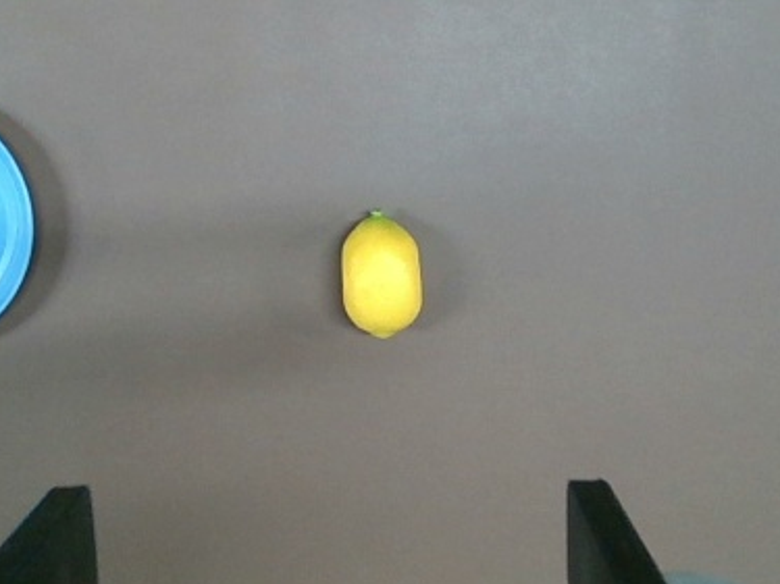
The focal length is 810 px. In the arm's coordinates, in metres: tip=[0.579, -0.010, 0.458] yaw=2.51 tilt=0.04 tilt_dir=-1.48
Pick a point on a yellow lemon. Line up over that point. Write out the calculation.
Yellow lemon: pixel (383, 275)
Spot straight below the gripper: (380, 235)
Offset right in the picture ≈ 0.002 m
Offset up in the picture ≈ -0.025 m
Picture right, in the arm's axes = (cos(yaw), sin(yaw)) = (cos(2.51), sin(2.51)) = (-0.807, 0.590)
Picture up, in the arm's axes = (-sin(yaw), cos(yaw)) = (-0.590, -0.807)
Move = offset right × picture right + offset up × picture up = 0.002 × (-0.807, 0.590) + (-0.025) × (-0.590, -0.807) = (0.013, 0.021) m
Target = tip + move = (0.579, -0.010) + (0.013, 0.021) = (0.592, 0.011) m
Distance to move = √(0.013² + 0.021²) = 0.025 m
Lined up already (within 0.02 m)? 0.025 ≥ 0.02, so no
